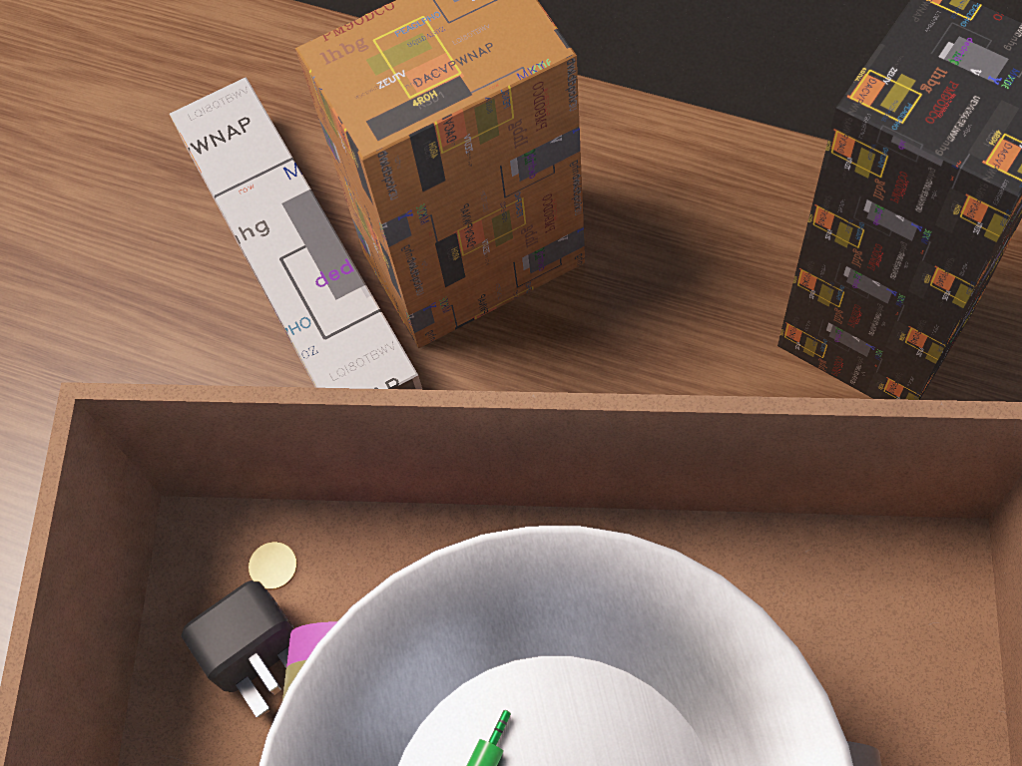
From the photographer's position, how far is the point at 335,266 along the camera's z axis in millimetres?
672

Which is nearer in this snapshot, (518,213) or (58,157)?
(518,213)

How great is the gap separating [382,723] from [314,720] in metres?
0.026

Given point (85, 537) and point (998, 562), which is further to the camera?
point (998, 562)

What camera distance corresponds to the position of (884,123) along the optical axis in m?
0.493

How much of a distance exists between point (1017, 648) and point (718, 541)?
0.135 m

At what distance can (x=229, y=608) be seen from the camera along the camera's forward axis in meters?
0.600

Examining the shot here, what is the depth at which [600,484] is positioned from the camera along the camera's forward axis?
0.618 meters

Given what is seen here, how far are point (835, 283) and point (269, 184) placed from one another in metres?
0.283

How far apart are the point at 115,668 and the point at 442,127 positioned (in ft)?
0.907

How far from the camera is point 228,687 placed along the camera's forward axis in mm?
612

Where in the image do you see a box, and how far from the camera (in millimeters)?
[291, 244], 678 millimeters

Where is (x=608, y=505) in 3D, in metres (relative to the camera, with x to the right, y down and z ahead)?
(0.045, 0.057, 0.644)

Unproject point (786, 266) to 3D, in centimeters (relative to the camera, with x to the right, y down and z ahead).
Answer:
(13.8, -5.8, 69.6)

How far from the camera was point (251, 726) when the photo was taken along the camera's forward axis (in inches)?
24.31

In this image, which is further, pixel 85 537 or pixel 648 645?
pixel 85 537

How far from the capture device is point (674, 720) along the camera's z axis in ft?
1.724

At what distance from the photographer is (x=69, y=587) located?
55.7 centimetres
